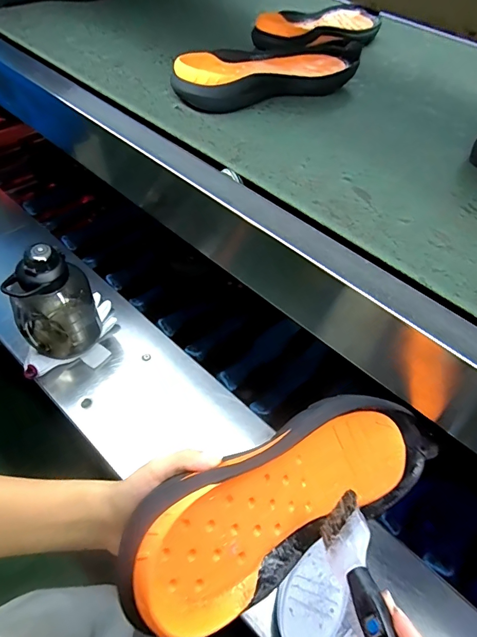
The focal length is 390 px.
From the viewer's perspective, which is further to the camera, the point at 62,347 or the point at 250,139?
the point at 62,347

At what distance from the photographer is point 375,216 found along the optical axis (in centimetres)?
41.8

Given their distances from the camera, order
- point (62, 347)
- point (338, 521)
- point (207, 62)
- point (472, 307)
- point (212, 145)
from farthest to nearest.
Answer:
point (62, 347)
point (207, 62)
point (212, 145)
point (472, 307)
point (338, 521)

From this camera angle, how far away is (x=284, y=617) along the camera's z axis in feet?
1.685

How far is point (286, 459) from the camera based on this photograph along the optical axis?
32.2 centimetres

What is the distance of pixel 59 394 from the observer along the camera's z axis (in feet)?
2.391

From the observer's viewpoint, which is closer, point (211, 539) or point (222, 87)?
point (211, 539)

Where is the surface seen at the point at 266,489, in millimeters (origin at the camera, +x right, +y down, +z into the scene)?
(22, 137, 311)

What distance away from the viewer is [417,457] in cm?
40.1

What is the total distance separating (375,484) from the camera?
0.378 m

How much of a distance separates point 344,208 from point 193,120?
0.238 metres

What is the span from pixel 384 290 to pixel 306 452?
0.517 ft

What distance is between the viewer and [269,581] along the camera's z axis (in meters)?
0.292

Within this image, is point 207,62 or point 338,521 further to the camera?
point 207,62

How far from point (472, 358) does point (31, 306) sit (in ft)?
2.094

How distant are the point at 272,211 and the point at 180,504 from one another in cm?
28.5

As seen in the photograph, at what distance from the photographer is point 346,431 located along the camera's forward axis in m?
0.360

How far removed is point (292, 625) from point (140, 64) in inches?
32.21

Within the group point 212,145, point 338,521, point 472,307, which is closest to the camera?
point 338,521

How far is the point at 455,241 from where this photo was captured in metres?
0.402

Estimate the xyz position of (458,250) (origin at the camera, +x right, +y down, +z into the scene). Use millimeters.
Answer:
(223, -69, 394)

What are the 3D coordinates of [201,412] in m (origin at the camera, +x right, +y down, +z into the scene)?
(-0.066, 0.170, 0.702)

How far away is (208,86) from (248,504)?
1.570 feet
